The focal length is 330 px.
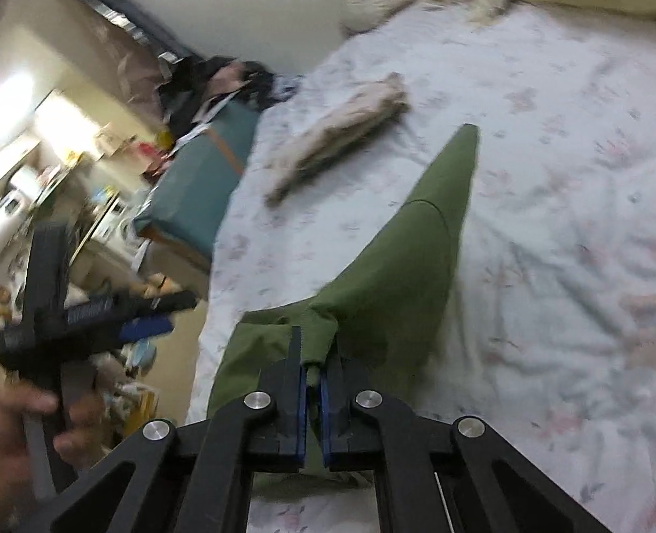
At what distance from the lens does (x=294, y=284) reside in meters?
0.502

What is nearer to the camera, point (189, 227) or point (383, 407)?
point (383, 407)

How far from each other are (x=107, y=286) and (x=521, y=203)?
3141 millimetres

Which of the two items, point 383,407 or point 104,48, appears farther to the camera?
point 104,48

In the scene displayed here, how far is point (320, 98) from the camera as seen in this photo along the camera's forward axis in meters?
0.981

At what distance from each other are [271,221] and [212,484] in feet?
2.068

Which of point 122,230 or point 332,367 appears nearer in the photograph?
point 332,367

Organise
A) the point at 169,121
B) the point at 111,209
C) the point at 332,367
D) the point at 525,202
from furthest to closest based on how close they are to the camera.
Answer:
the point at 111,209, the point at 169,121, the point at 525,202, the point at 332,367

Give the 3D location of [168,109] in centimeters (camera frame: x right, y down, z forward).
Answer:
(-61.9, -60.9, 106.9)

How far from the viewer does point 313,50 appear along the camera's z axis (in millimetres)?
1392

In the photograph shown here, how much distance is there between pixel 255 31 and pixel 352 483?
1.754m

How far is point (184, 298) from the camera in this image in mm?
213

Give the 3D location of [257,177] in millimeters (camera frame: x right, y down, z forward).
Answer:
(-187, -237, 845)

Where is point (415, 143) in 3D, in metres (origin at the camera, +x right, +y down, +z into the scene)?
(0.141, -0.195, 0.487)

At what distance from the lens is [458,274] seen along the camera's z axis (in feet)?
1.040

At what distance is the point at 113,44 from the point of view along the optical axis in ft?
3.332

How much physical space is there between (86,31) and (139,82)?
657mm

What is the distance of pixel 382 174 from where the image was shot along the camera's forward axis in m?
0.506

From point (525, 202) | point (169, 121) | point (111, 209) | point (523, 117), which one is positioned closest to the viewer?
point (525, 202)

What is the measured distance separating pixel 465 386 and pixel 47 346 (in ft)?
1.008

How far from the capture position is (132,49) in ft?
3.410

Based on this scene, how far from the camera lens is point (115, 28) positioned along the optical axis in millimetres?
959

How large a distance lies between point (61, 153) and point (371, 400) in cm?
352.8
